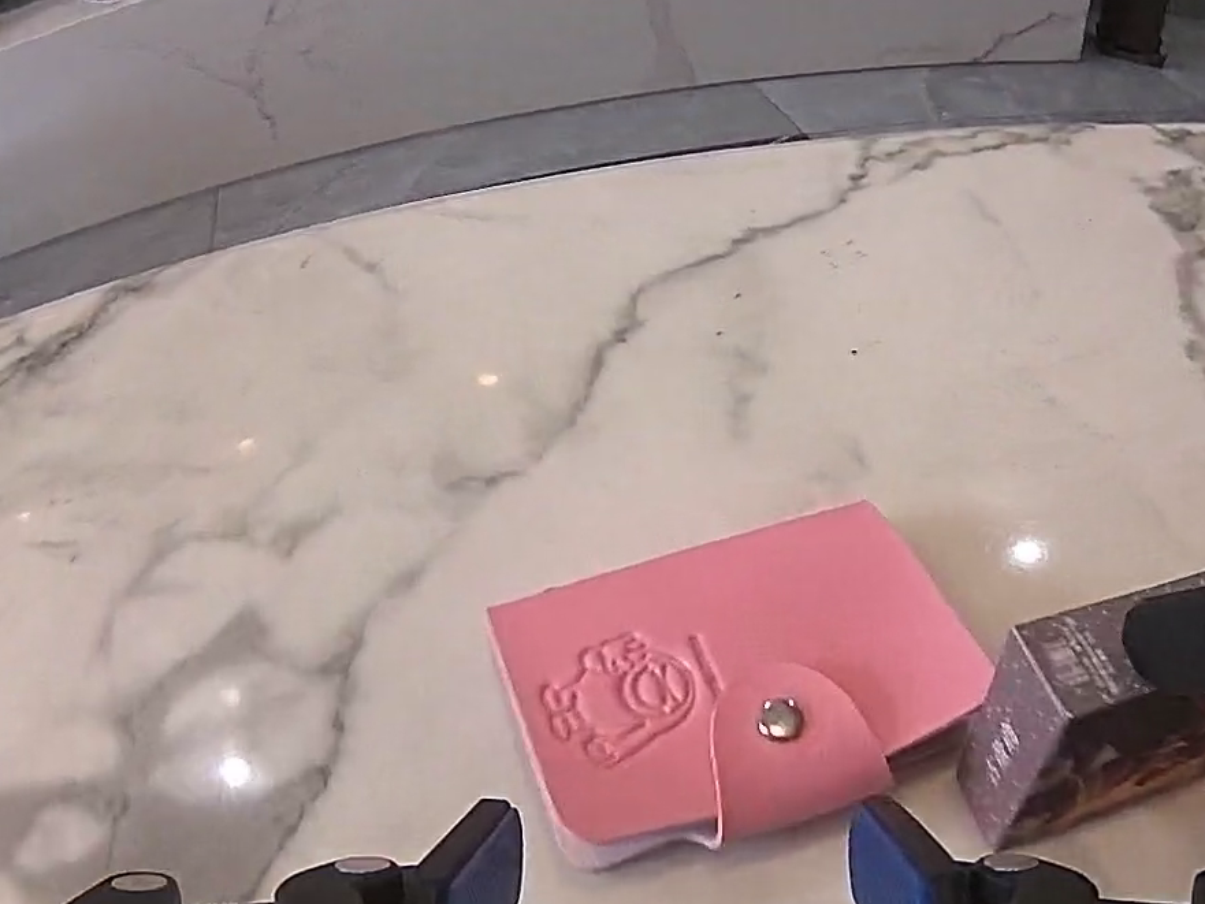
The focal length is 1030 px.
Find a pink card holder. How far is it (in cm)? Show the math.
Pixel: (736, 687)
Endpoints: (529, 748), (961, 622)
Span in pixels = sqrt((961 - 529)^2 + (748 - 622)^2) = 450 px
Physical span ≈ 10.2 cm
Distance from the camera = focal length * physical span / span in pixels = 1030 * 10.2 / 450 = 23.3 cm
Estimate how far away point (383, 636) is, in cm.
25.8
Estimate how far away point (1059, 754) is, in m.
0.185
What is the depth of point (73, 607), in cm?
26.3
